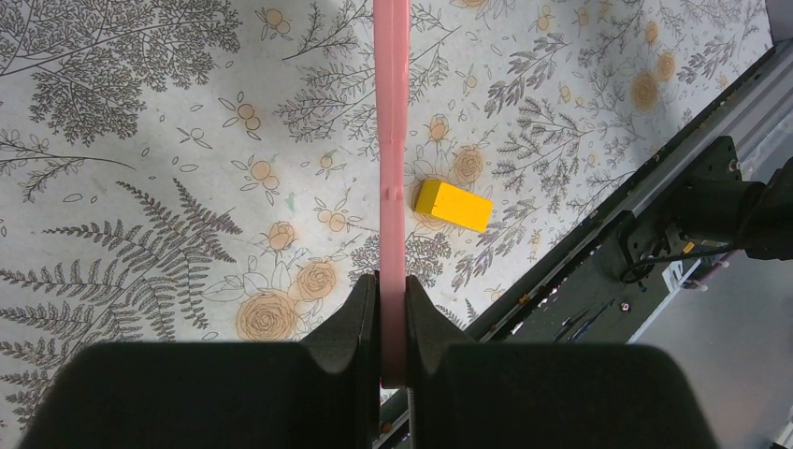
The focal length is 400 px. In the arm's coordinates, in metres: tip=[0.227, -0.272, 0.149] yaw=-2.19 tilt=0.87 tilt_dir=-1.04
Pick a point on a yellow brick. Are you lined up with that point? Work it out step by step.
Yellow brick: pixel (454, 205)
Spot straight below the gripper: (306, 238)
Error right in the image ≈ 0.101 m
Error up in the image ≈ 0.022 m
Image right, in the arm's axes = (cos(yaw), sin(yaw)) = (cos(-2.19), sin(-2.19)) = (-0.580, -0.814)
Image up, in the arm's axes = (-sin(yaw), cos(yaw)) = (0.814, -0.580)
Move = error right * image right + error up * image up = 0.101 * (-0.580, -0.814) + 0.022 * (0.814, -0.580) = (-0.041, -0.095) m
Target = tip + move = (0.227, -0.272) + (-0.041, -0.095) = (0.186, -0.367) m
Distance to move = sqrt((-0.041)^2 + (-0.095)^2) = 0.103 m
Lined up (within 0.02 m)? 0.103 >= 0.02, so no
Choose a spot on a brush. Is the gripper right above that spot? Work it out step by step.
Brush: pixel (392, 140)
Spot straight below the gripper: (306, 238)
Error right in the image ≈ -0.011 m (measured parallel to the ground, though from here the point appears right of the landing spot)
Error up in the image ≈ 0.047 m
Image right, in the arm's axes = (cos(yaw), sin(yaw)) = (cos(-2.19), sin(-2.19)) = (-0.580, -0.814)
Image up, in the arm's axes = (-sin(yaw), cos(yaw)) = (0.814, -0.580)
Move = error right * image right + error up * image up = -0.011 * (-0.580, -0.814) + 0.047 * (0.814, -0.580) = (0.045, -0.018) m
Target = tip + move = (0.227, -0.272) + (0.045, -0.018) = (0.272, -0.290) m
Distance to move = sqrt(0.045^2 + (-0.018)^2) = 0.048 m
Lined up (within 0.02 m)? 0.048 >= 0.02, so no
